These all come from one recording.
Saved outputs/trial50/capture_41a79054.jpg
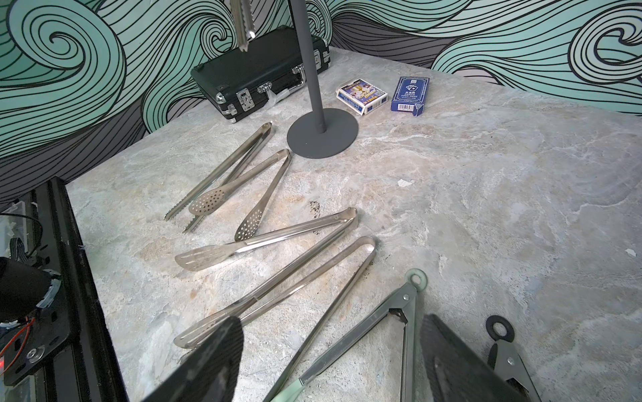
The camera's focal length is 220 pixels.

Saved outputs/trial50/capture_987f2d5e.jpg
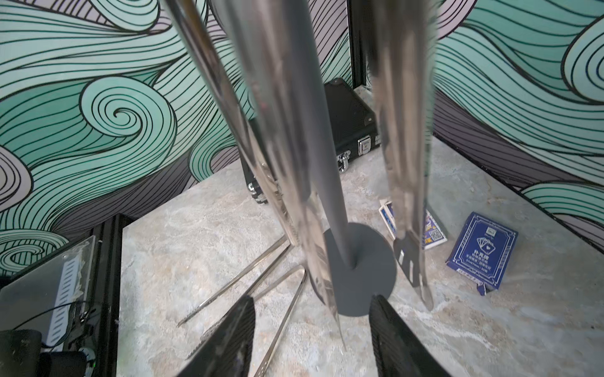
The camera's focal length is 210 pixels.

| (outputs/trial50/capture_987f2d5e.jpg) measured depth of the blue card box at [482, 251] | 0.312 meters |
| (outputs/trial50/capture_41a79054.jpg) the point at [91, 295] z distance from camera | 0.326 meters |
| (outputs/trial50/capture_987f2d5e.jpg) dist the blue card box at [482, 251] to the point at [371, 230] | 0.159 meters |
